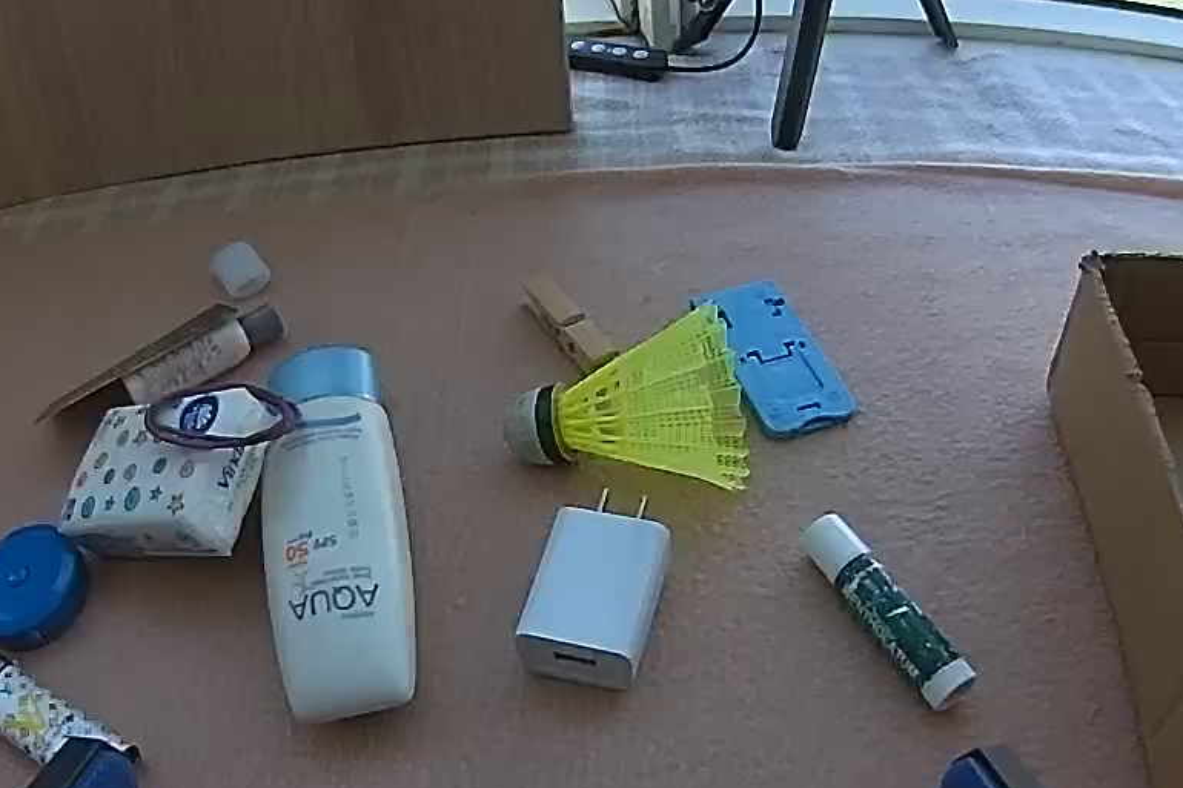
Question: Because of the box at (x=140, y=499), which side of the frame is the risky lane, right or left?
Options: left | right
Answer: left

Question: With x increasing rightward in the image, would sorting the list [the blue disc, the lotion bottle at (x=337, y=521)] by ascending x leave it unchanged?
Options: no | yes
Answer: yes

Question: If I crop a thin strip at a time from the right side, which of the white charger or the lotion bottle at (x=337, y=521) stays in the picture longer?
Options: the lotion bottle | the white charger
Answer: the lotion bottle

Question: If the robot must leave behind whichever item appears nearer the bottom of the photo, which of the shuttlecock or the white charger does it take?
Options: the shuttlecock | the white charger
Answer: the shuttlecock

